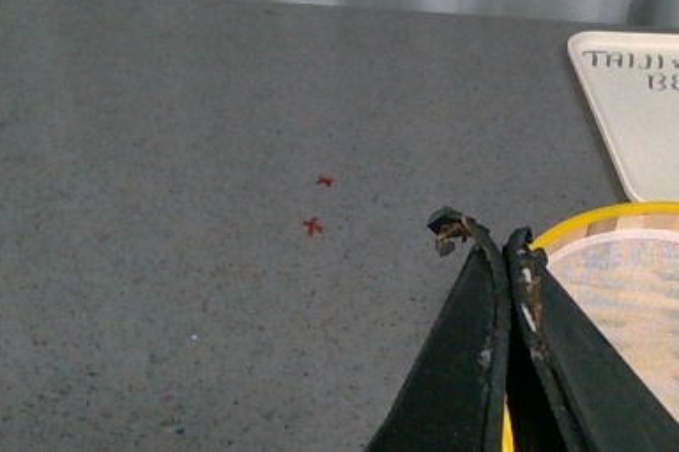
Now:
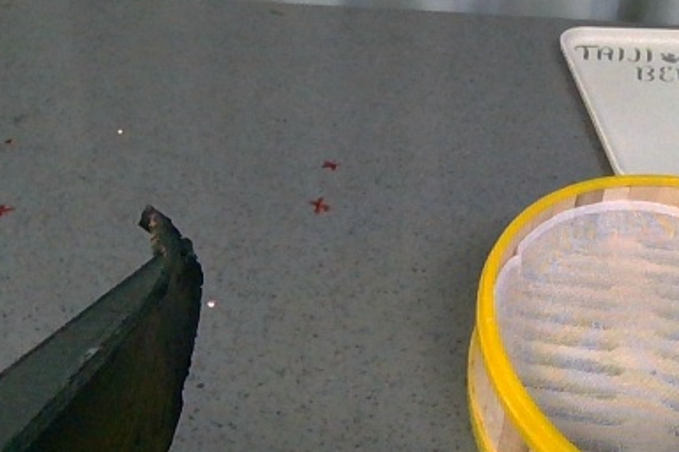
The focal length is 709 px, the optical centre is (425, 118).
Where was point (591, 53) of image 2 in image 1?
[600, 59]
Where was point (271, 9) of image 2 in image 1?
[266, 9]
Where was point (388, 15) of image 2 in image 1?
[388, 16]
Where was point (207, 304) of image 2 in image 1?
[191, 337]
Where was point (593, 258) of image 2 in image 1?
[605, 291]
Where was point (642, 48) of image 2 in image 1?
[654, 54]
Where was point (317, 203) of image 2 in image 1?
[310, 224]
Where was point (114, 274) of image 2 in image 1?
[91, 302]
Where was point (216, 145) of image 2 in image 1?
[205, 158]
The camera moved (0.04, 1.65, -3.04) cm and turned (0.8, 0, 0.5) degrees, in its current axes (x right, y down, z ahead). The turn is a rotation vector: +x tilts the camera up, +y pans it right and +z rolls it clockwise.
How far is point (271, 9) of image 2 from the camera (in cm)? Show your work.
Match in image 1: (266, 9)
Lens distortion: small
Corrected for the turn = (266, 9) rotated by (-0.8, 0, -0.5) degrees = (265, 20)
Disparity in y = 20 − 9 = 11 px
Pixels from centre = 20 − 118 = -98 px
Depth = (focal length × move down − pixels from centre × move ahead) ÷ disparity = (709 × 1.65 − (-98) × (-3.04)) ÷ 11 = (1169.85 − 297.92) ÷ 11 = 871.93 ÷ 11 = 79.3 cm
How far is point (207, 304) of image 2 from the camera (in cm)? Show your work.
Match in image 1: (191, 337)
Lens distortion: small
Corrected for the turn = (191, 337) rotated by (-0.8, 0, -0.5) degrees = (192, 350)
Disparity in y = 350 − 304 = 46 px
Pixels from centre = 350 − 118 = 232 px
Depth = (focal length × move down − pixels from centre × move ahead) ÷ disparity = (709 × 1.65 − 232 × (-3.04)) ÷ 46 = (1169.85 − (-705.28)) ÷ 46 = 1875.13 ÷ 46 = 40.8 cm
